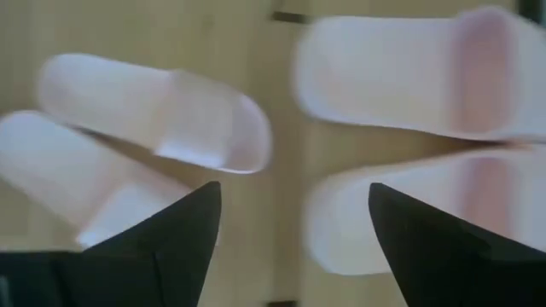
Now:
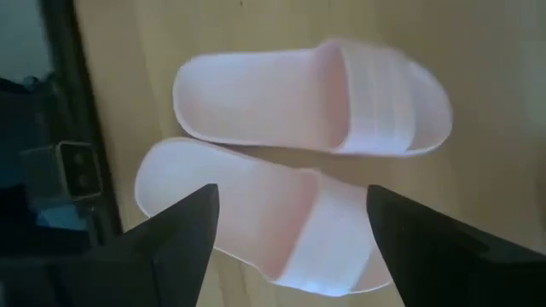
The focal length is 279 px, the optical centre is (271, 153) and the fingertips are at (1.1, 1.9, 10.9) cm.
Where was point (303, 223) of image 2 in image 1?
[111, 197]
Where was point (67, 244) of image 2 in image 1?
out of view
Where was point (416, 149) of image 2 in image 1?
[234, 169]
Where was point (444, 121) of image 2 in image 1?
[261, 153]
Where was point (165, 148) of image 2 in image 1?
[24, 117]
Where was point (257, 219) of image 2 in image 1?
[88, 189]
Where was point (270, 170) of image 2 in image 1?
[109, 156]
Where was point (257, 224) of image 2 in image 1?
[86, 193]
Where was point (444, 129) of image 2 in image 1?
[259, 160]
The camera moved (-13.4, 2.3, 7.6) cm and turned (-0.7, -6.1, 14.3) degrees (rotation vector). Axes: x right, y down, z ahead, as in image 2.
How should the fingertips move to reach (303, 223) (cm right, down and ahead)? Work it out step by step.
Match in image 1: (111, 197)
Lens distortion: small
Without the rotation = (111, 197) rotated by (0.7, 6.1, -14.3) degrees = (163, 224)
Disparity in x = 163 - 303 = -140 px
Pixels from centre = 163 - 271 = -108 px
Depth = (focal length * move right - pixels from centre * move ahead) / disparity = (279 * (-13.4) - (-108) * 7.6) / (-140) = (-3738.6 - (-820.8)) / (-140) = -2917.8 / (-140) = 20.8 cm
Right of the camera = (x - centre x) * depth / focal length = (303 - 271) * 20.8 / 279 = 2.4 cm
Down from the camera = (y - centre y) * depth / focal length = (223 - 153) * 20.8 / 279 = 5.2 cm
Offset = (right, down, depth) - fingertips = (2.4, 5.2, 20.8) - (1.1, 1.9, 10.9) = (1.3, 3.3, 9.9) cm
Would closing now pinch that exact spot? no
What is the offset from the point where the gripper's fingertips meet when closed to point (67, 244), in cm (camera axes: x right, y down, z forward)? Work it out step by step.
Match in image 1: out of view, so can't triangulate
Depth ~ 23.5 cm
Right of the camera ~ -17.4 cm
Down from the camera ~ 7.8 cm
Offset = (right, down, depth) - fingertips = (-17.4, 7.8, 23.5) - (1.1, 1.9, 10.9) = (-18.5, 5.9, 12.6) cm
Would closing now pinch that exact spot? no
